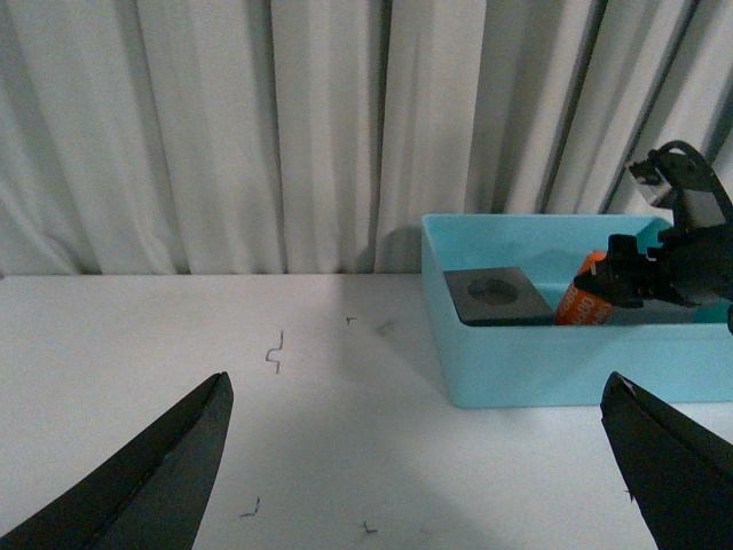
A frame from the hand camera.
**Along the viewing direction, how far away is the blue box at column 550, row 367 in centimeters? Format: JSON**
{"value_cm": 40.3}

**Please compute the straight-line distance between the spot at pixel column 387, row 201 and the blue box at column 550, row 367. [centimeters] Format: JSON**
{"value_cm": 28.2}

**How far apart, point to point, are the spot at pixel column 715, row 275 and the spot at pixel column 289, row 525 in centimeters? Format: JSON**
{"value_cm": 34.7}

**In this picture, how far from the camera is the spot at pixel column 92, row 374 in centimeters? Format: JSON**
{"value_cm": 47.5}

